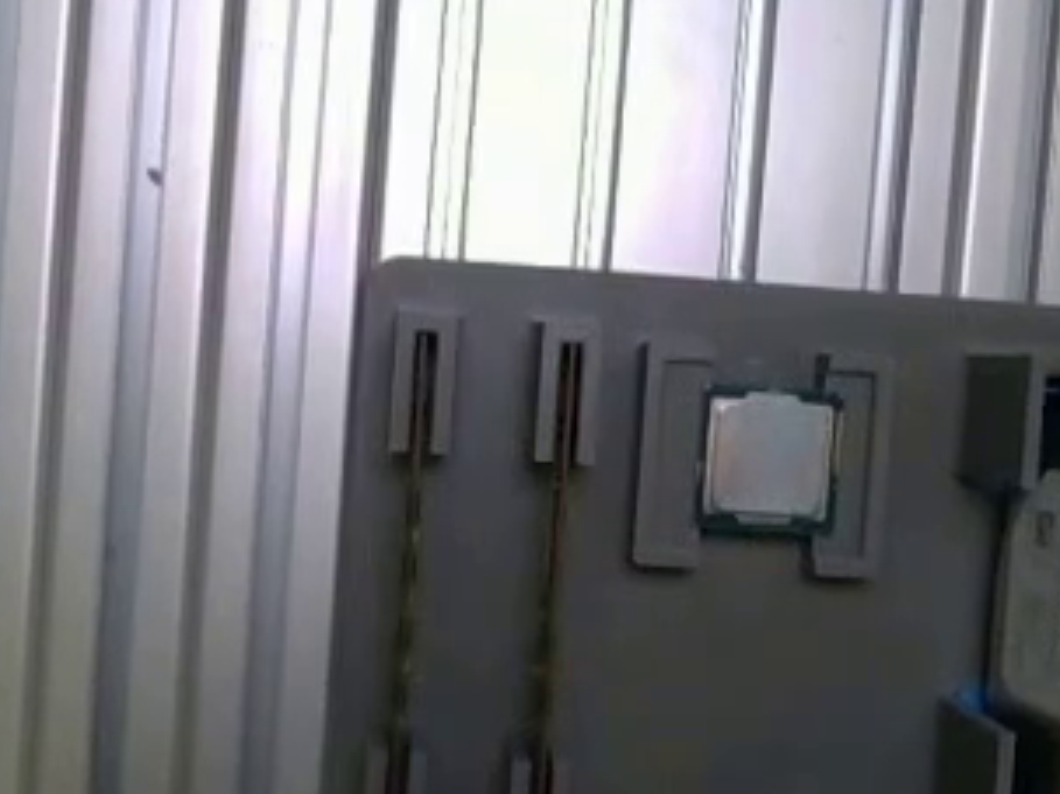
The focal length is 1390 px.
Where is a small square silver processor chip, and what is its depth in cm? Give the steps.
Position in the image: (767, 459)
Endpoints: (769, 393), (769, 529)
Size in pixels = 529 − 393 = 136 px
Real size ≈ 3.5 cm
Depth = focal length × real size ÷ size in pixels = 1390 × 3.5 ÷ 136 = 35.8 cm
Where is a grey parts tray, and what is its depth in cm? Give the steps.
Position in the image: (757, 634)
Endpoints: (338, 617), (980, 666)
Size in pixels = √((980 − 338)² + (666 − 617)²) = 644 px
Real size ≈ 17.1 cm
Depth = focal length × real size ÷ size in pixels = 1390 × 17.1 ÷ 644 = 36.9 cm
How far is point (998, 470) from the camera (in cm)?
34.4
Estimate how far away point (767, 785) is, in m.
0.368
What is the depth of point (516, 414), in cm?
35.9
